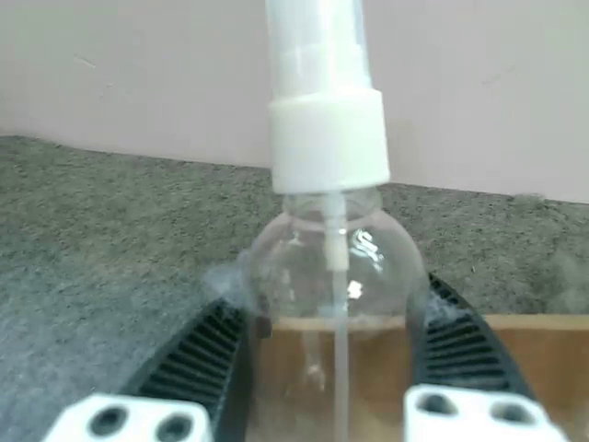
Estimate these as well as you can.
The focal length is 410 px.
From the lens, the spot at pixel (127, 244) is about 0.247 m away.
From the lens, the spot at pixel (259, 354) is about 0.103 m away.
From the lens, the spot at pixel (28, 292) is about 0.222 m away.
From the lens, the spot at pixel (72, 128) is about 0.361 m away.
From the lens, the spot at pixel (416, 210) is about 0.248 m away.
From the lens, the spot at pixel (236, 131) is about 0.302 m away.
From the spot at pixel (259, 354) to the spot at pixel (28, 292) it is 0.179 m.
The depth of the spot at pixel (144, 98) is 0.314 m.
